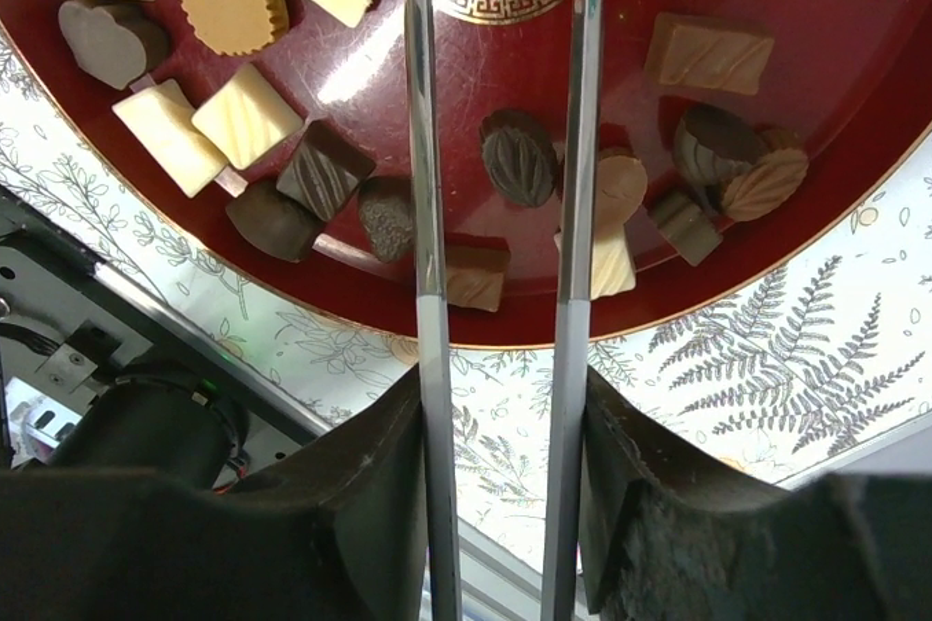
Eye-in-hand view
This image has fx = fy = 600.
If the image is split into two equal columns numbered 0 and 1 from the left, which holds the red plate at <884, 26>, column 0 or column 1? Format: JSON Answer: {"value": "column 1"}
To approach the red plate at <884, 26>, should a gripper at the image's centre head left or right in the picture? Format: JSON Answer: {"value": "right"}
